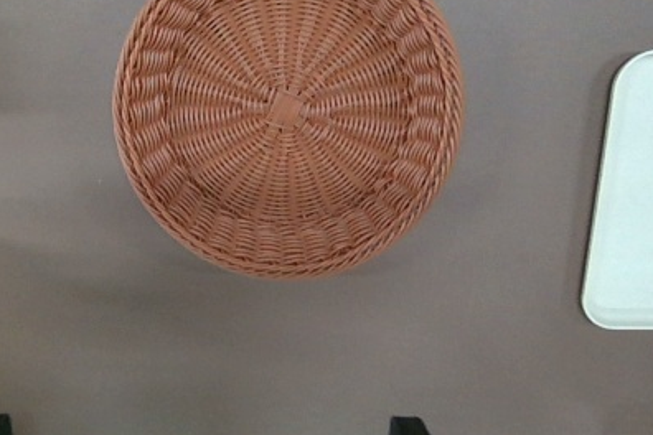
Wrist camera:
distance, fingertips to the basket at (287,96):
0.44 m.
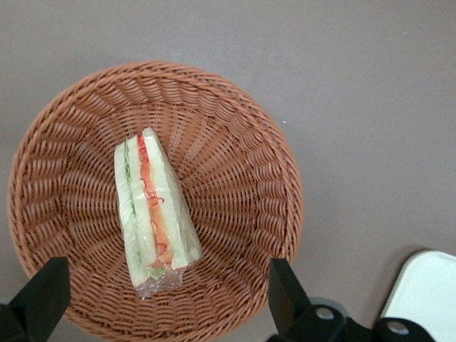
distance, fingertips to the basket at (231,156):
0.22 m.
